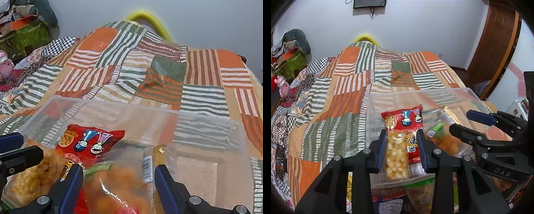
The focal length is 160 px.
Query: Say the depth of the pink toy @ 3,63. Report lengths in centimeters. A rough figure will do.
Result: The camera is separated from the pink toy @ 3,63 by 77 cm.
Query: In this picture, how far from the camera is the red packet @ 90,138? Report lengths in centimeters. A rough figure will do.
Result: The red packet @ 90,138 is at a depth of 20 cm.
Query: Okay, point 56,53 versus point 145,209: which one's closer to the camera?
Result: Out of point 56,53 and point 145,209, closest to the camera is point 145,209.
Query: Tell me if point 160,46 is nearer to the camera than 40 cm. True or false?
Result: false
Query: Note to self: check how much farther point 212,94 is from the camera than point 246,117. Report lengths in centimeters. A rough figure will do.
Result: From the viewpoint, point 212,94 is farther than point 246,117 by approximately 9 cm.
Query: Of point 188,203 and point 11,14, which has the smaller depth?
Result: Between point 188,203 and point 11,14, the one closer to the camera is point 188,203.
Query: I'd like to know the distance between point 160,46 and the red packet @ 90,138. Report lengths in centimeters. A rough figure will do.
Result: The distance separating point 160,46 and the red packet @ 90,138 is roughly 57 cm.
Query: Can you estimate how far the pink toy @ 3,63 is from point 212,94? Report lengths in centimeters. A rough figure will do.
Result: From point 212,94 to the pink toy @ 3,63 it is 109 cm.
